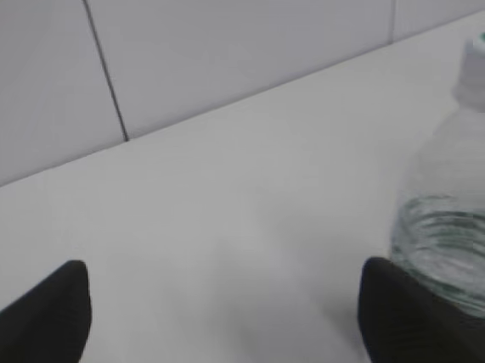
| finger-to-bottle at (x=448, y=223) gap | 93 millimeters |
